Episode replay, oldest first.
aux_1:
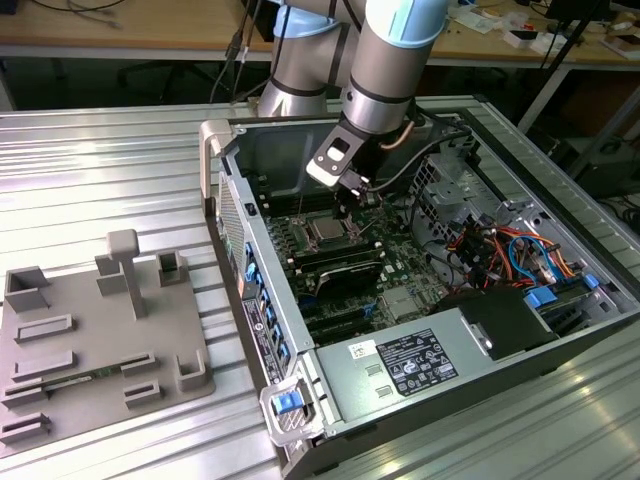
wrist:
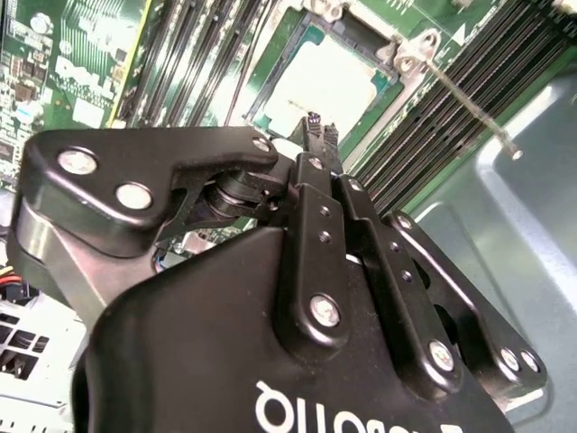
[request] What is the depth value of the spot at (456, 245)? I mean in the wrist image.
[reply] 183mm
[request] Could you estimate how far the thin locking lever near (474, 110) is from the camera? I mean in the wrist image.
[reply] 177mm
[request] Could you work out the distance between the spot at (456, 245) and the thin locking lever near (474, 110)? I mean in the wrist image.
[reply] 69mm
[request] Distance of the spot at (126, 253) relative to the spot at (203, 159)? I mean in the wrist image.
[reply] 35mm
